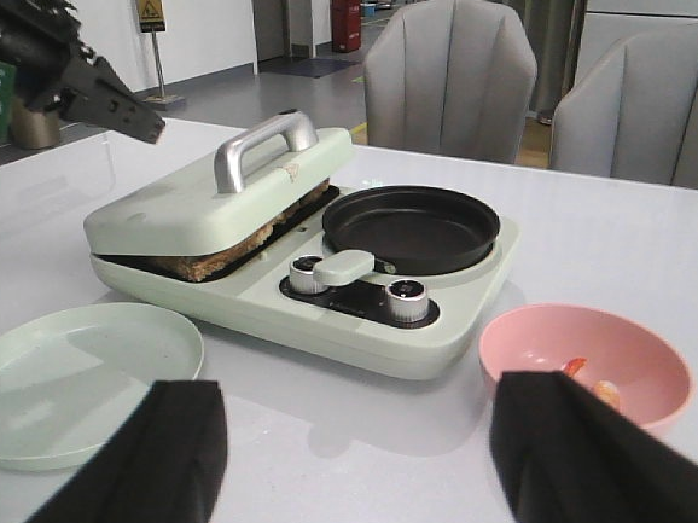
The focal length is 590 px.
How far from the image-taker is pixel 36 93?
0.417m

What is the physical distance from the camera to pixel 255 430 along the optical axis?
0.425 m

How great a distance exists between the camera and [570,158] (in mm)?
1228

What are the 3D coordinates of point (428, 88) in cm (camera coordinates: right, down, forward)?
(23.8, -51.9, 178.9)

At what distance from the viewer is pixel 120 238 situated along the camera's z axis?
0.503 metres

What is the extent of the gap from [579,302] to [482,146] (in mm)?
1283

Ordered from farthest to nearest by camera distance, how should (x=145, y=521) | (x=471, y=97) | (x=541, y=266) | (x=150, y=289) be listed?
(x=471, y=97) > (x=541, y=266) > (x=150, y=289) > (x=145, y=521)

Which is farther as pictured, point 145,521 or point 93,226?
point 93,226

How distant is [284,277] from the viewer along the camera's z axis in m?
0.495

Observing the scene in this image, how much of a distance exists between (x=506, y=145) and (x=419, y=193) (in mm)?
1180

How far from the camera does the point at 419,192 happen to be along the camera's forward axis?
61.6 cm

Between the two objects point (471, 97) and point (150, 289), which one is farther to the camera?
point (471, 97)

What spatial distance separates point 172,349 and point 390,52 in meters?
1.432

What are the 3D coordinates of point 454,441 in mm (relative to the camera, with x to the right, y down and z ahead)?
(73, 124, 413)

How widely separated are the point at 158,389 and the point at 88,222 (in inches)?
18.41

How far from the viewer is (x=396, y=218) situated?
0.609 metres

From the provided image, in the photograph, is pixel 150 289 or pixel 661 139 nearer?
pixel 150 289

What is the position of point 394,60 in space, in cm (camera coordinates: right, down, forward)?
(13.2, -58.6, 174.0)

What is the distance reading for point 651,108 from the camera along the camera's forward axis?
1.211 meters

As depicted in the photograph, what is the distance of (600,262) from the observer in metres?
0.637

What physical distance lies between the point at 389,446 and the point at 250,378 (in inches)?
5.04

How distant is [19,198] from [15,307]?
0.998 feet

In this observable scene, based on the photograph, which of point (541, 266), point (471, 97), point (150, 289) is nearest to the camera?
point (150, 289)
